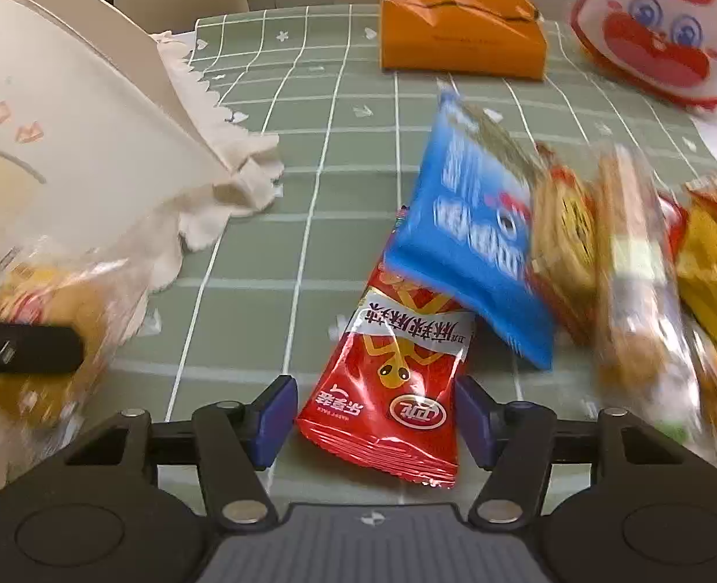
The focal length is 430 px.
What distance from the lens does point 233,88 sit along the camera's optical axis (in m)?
0.350

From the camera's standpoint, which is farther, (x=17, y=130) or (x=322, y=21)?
(x=322, y=21)

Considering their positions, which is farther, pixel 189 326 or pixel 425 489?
pixel 189 326

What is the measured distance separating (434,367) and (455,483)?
0.044 meters

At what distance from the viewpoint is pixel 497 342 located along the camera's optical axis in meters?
0.182

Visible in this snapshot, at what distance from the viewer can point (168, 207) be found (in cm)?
22.6

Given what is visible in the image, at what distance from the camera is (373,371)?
0.503 ft

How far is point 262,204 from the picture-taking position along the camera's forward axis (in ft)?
0.788

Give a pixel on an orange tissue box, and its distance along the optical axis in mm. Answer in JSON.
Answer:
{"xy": [460, 36], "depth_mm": 317}

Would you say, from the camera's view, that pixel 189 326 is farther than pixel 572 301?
Yes

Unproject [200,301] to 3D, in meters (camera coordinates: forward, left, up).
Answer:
(0.204, 0.078, -0.005)

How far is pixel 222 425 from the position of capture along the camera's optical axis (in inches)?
3.35

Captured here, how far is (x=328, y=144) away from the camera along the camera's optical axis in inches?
11.04

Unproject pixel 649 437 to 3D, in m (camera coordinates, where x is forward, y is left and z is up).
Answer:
(0.071, -0.059, -0.030)

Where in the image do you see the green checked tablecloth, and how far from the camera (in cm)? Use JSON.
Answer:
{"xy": [309, 181], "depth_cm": 25.7}

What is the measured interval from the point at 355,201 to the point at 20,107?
0.654 feet

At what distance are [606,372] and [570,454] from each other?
0.086 m

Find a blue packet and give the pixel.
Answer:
(471, 228)

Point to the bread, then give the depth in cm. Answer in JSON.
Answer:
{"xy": [48, 297], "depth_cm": 12.9}

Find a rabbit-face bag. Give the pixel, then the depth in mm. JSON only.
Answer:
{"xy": [662, 7], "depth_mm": 269}

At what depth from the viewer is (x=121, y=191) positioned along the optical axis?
0.205m

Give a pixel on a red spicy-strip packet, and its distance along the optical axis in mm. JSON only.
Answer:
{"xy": [396, 367], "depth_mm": 156}

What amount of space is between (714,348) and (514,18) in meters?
0.318
